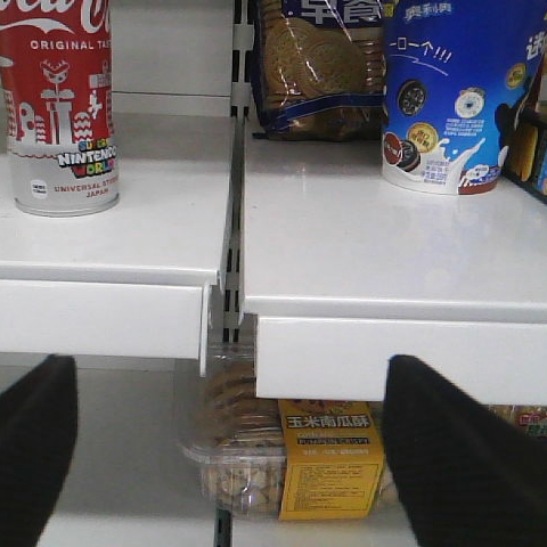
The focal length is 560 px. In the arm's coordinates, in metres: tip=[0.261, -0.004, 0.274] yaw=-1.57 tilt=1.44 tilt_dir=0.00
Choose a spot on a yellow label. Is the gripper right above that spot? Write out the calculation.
Yellow label: pixel (335, 450)
Spot straight below the gripper: (228, 464)
Error right in the image ~ 0.088 m
Error up in the image ~ 0.208 m
Image right, in the arm's axes = (cos(yaw), sin(yaw)) = (cos(-1.57), sin(-1.57)) = (0.001, -1.000)
Image up, in the arm's axes = (-sin(yaw), cos(yaw)) = (1.000, 0.001)
Move = error right * image right + error up * image up = 0.088 * (0.001, -1.000) + 0.208 * (1.000, 0.001) = (0.208, -0.088) m
Goal = tip + move = (0.261, -0.004) + (0.208, -0.088) = (0.469, -0.092) m
Length of the move = sqrt(0.208**2 + (-0.088)**2) = 0.226 m
Lined up (within 0.02 m)? 0.226 >= 0.02, so no
